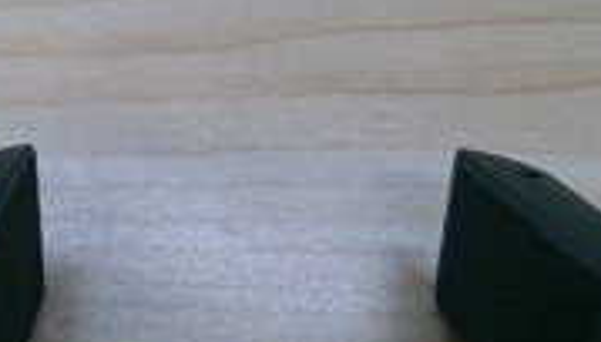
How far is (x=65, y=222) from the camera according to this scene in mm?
110

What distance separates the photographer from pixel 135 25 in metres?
0.130

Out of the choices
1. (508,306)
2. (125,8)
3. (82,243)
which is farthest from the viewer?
(125,8)

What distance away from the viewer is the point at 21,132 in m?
0.116

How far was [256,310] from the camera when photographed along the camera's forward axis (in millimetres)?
108

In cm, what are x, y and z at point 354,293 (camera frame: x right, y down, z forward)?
(0.8, 1.8, 11.2)

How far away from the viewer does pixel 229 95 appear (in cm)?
12.5

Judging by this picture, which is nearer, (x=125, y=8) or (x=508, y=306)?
(x=508, y=306)

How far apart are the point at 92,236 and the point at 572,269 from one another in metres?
0.067

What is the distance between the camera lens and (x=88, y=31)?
0.127 m

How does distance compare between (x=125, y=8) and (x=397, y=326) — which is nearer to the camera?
(x=397, y=326)

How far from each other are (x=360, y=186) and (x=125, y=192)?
0.038m

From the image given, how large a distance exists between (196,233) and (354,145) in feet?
0.101

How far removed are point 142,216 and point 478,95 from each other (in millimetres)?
62

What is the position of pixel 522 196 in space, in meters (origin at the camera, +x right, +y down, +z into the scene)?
(0.024, 0.003, 0.085)

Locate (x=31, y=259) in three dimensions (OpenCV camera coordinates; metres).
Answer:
(-0.034, 0.011, 0.087)

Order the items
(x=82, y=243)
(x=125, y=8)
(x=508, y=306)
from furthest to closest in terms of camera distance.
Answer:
1. (x=125, y=8)
2. (x=82, y=243)
3. (x=508, y=306)

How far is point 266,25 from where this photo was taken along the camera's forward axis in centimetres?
13.4

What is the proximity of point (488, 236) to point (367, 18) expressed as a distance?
6.2 centimetres

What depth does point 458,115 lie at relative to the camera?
0.130 m

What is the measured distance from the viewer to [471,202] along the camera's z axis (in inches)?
3.58

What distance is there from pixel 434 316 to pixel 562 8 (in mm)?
68

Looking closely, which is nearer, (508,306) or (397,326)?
(508,306)
